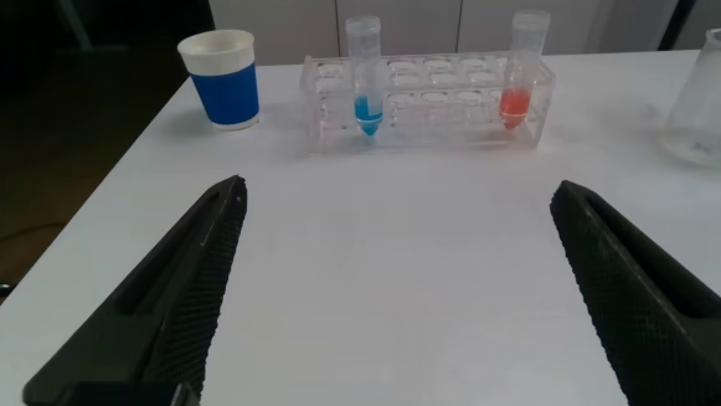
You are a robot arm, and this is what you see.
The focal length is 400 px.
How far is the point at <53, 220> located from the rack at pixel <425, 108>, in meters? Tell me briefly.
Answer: About 1.680 m apart.
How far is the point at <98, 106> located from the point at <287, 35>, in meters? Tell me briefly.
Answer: About 1.592 m apart.
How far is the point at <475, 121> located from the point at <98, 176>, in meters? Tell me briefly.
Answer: About 1.825 m apart.
